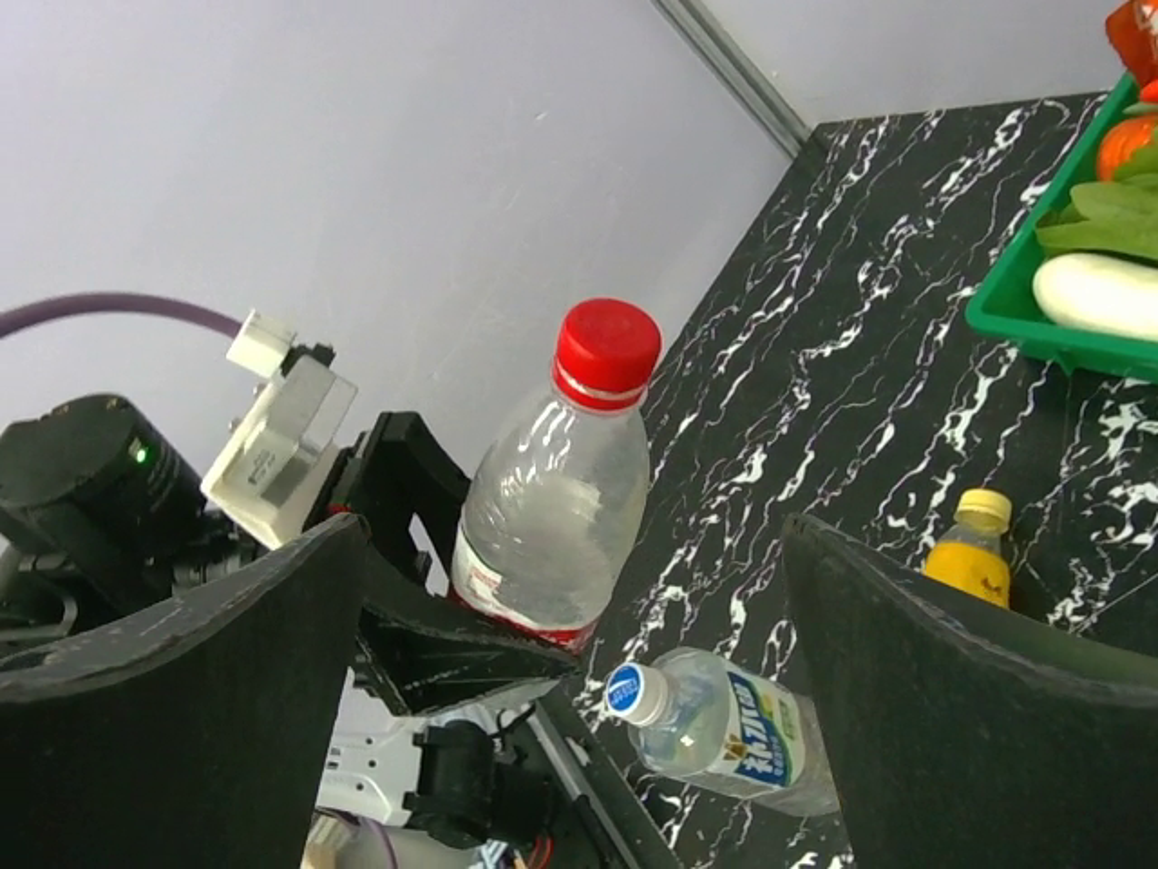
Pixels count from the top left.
Which side of the image centre is crowded by the green tray near (1003, 308), left or right?
Right.
If every pixel's y were replaced by height minus y, which side would the yellow juice bottle near (967, 562) land on, left or right?
Right.
Was the camera aimed too far left to have the yellow juice bottle near (967, 562) centred?
Yes.
If someone viewed this photo upside down, would the red cap near (608, 343) look lower than the yellow juice bottle near (967, 562) to them?
Yes.
After rotating this photo by 360 degrees, is the red cap near (608, 343) to the left or right of the yellow cap near (983, 502)?
Left.
